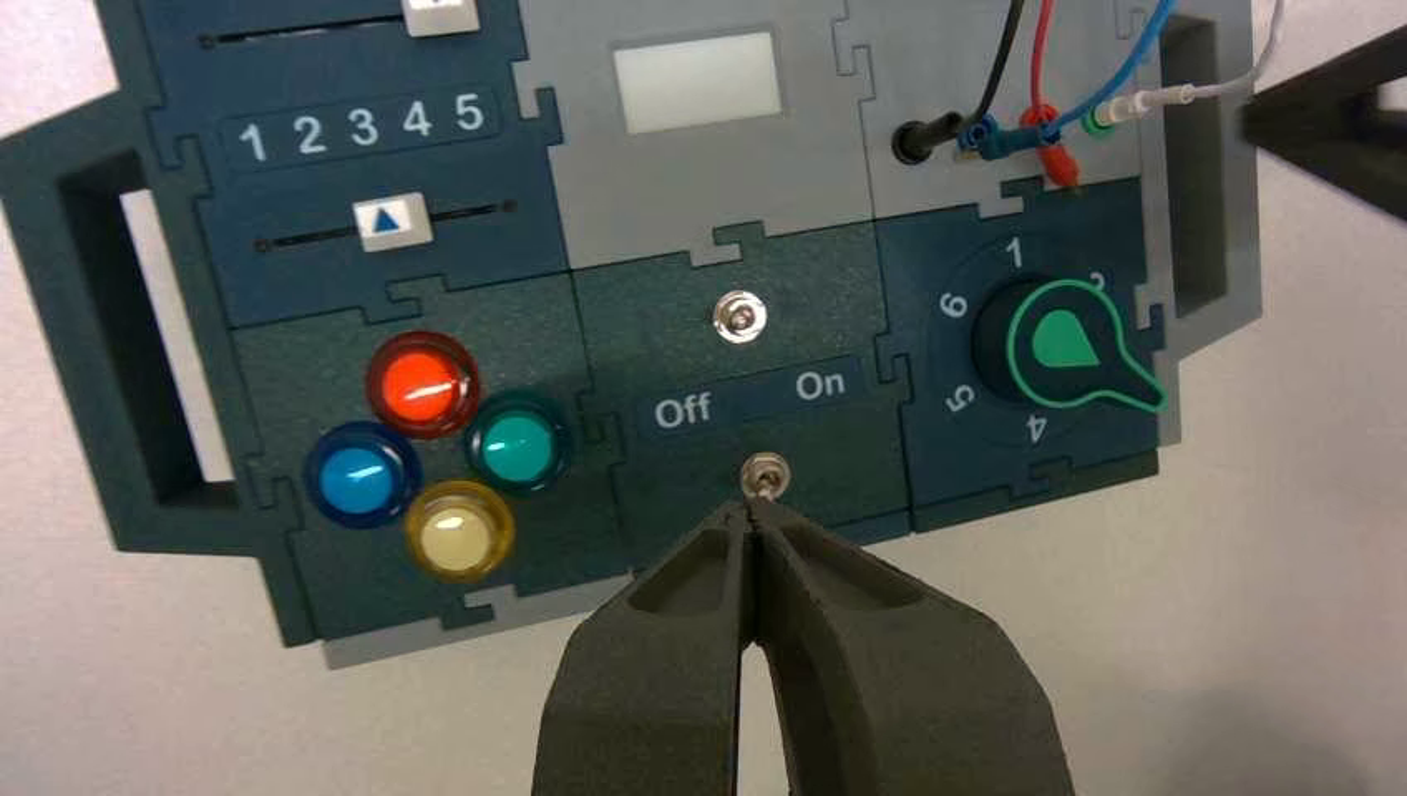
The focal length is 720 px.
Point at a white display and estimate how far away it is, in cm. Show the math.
Position in the image: (697, 80)
Edge pixels: (619, 92), (777, 72)
Apparent size = √((777 - 619)² + (92 - 72)²) = 159 px
Actual size ≈ 4.9 cm
Distance = focal length × actual size / apparent size = 720 × 4.9 / 159 = 22.2 cm
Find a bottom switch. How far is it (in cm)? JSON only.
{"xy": [762, 478], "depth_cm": 23.7}
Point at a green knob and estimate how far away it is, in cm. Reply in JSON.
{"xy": [1062, 347], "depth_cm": 22.6}
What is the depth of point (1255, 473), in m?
0.379
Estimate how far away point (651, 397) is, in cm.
22.7
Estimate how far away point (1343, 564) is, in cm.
39.7
